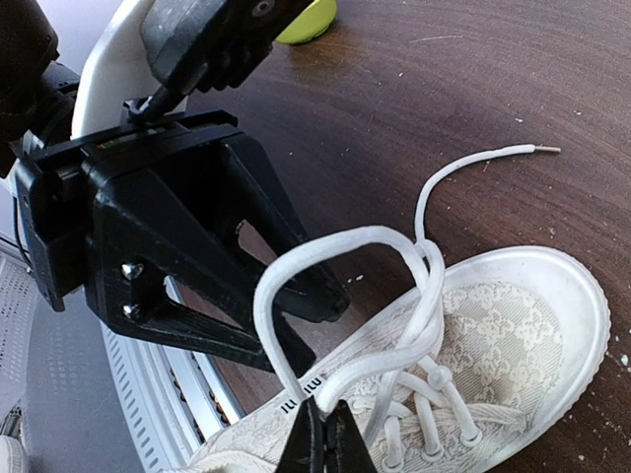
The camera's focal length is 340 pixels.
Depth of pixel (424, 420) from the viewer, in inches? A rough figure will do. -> ~4in.
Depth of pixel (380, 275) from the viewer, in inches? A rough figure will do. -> ~8in.
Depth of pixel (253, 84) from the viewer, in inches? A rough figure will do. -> ~16in.
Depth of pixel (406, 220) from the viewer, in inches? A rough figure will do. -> ~8in.
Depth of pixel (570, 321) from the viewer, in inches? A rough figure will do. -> ~4in.
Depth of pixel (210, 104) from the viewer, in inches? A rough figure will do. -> ~17in.
